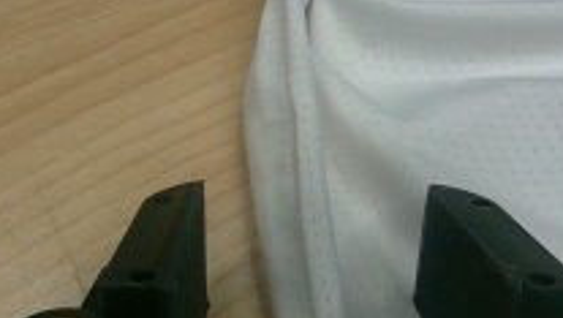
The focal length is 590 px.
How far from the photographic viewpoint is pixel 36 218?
0.115 meters

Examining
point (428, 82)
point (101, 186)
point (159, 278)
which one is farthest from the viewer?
point (428, 82)

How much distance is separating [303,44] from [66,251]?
66mm

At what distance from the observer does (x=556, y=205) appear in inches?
4.35

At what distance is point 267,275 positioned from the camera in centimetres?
10.0

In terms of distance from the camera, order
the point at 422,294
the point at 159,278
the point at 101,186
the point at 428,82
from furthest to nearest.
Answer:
the point at 428,82, the point at 101,186, the point at 422,294, the point at 159,278

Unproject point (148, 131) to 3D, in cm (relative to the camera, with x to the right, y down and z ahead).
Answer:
(-2.9, -0.6, 12.9)

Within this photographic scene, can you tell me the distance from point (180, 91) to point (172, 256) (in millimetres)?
67

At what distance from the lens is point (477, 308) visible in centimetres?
7.7

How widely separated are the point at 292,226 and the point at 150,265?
3.3 cm

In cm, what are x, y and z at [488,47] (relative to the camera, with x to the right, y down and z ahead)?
(4.9, -2.6, 14.6)

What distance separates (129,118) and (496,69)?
86mm

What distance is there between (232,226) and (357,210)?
0.023 meters

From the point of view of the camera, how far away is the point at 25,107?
0.131 m

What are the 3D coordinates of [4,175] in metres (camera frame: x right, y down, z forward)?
(-0.058, 0.003, 0.121)

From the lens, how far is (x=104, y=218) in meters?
0.116

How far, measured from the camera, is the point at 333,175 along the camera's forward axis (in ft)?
0.366

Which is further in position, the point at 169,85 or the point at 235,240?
the point at 169,85

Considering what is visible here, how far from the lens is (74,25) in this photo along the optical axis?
14.6cm

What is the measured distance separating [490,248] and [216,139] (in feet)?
0.225

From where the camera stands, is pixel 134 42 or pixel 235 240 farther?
pixel 134 42

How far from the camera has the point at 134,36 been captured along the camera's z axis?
0.145 m

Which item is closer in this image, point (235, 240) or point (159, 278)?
point (159, 278)
